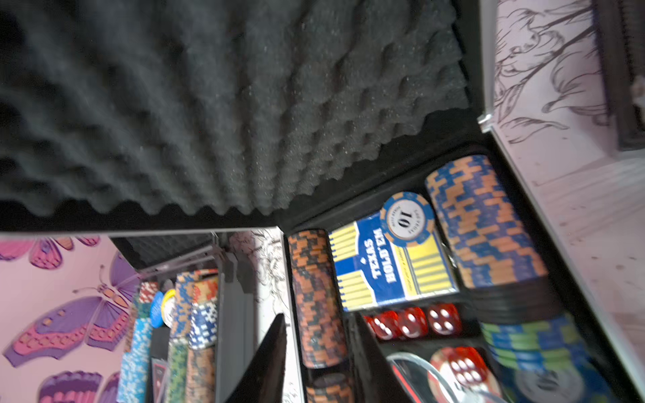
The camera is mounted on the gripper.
Input: how far apart the spot at pixel x=490, y=254 and the spot at pixel x=260, y=44
(in centimetres)
Output: Around 14.4 cm
Input: how far apart the chips seen at x=314, y=296 and the spot at pixel x=268, y=93
(in centimetres)
Output: Around 16.5 cm
Input: how far apart the spot at pixel x=72, y=247 and the spot at pixel x=115, y=308
(in centimetres)
Output: Around 15.8 cm
Input: how far apart the spot at pixel x=504, y=374 and the spot at pixel x=389, y=205
(in centimetres)
Output: Around 11.0 cm
